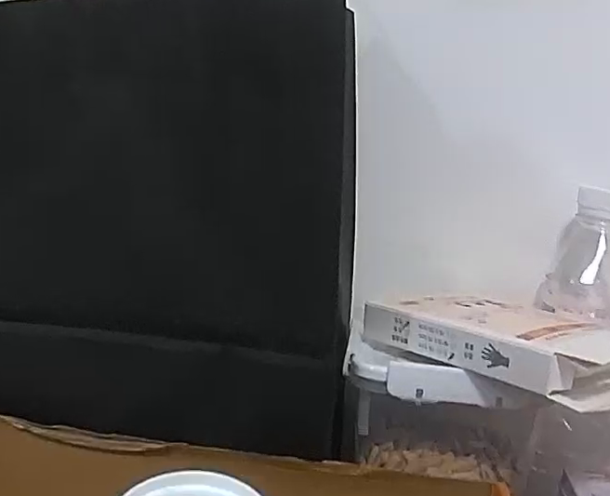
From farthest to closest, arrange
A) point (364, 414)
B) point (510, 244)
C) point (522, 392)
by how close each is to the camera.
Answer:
point (510, 244) > point (364, 414) > point (522, 392)

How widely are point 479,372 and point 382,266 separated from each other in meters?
0.144

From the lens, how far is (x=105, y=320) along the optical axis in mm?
373

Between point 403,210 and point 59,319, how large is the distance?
229mm

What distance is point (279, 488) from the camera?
13.80 inches

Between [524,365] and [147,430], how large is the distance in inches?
8.17

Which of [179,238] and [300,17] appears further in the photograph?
[179,238]

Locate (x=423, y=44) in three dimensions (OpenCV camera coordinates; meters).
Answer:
(0.081, -0.136, 0.442)

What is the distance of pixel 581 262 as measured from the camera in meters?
0.421

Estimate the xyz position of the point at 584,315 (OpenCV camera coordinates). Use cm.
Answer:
(17.2, 3.4, 40.0)

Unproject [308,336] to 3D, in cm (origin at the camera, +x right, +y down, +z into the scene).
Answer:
(0.2, 4.5, 35.1)

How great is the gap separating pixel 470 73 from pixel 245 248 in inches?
7.96

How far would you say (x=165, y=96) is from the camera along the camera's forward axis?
1.172ft

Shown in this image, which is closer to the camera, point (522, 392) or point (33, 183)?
point (522, 392)

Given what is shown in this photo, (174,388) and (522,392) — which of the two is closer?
(522,392)

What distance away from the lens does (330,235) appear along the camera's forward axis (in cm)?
34.2

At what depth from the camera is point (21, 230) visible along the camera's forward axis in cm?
37.7

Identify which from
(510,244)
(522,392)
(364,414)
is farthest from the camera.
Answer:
(510,244)

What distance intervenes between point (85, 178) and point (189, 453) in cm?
16.3

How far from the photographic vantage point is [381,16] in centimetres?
44.4

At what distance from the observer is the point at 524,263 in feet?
1.470

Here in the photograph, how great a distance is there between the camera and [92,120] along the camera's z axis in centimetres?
36.6

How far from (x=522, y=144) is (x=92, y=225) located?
0.902ft
